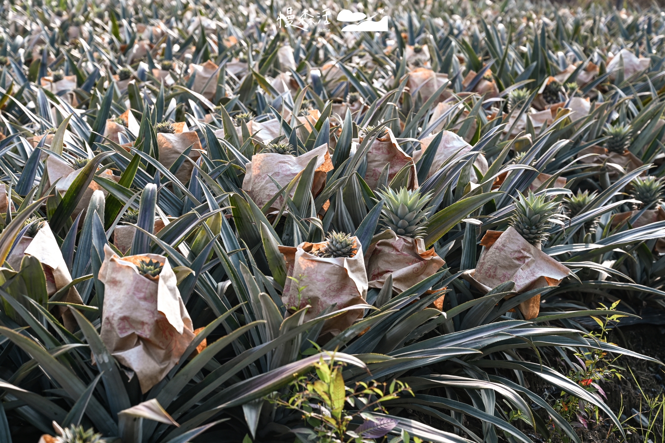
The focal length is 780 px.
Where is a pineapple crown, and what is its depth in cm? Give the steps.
Pixel: (405, 211)
Edge pixels: (383, 190), (424, 231)
Size in pixels = sqrt((424 - 383)^2 + (231 - 190)^2) = 58 px
Actual size ≈ 13.1 cm
Distance = focal length * actual size / size in pixels = 780 * 13.1 / 58 = 176.2 cm
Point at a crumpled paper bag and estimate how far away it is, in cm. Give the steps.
Pixel: (144, 316)
Edge pixels: (108, 245), (161, 379)
Size in pixels = sqrt((161 - 108)^2 + (379 - 245)^2) = 144 px
Actual size ≈ 26.7 cm
Distance = focal length * actual size / size in pixels = 780 * 26.7 / 144 = 144.6 cm
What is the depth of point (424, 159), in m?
2.154
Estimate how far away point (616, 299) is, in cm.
222.4
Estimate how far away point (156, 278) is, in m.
1.444
